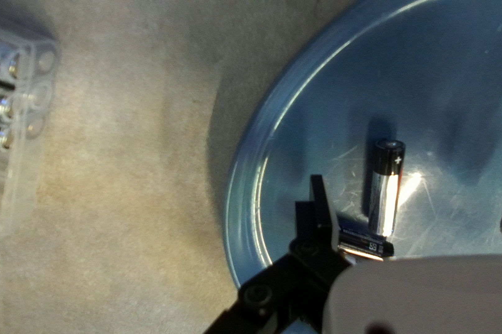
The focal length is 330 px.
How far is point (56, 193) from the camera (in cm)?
17.4
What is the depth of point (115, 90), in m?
0.150
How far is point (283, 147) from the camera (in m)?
0.160
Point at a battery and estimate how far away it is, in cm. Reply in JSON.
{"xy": [388, 148], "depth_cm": 15.4}
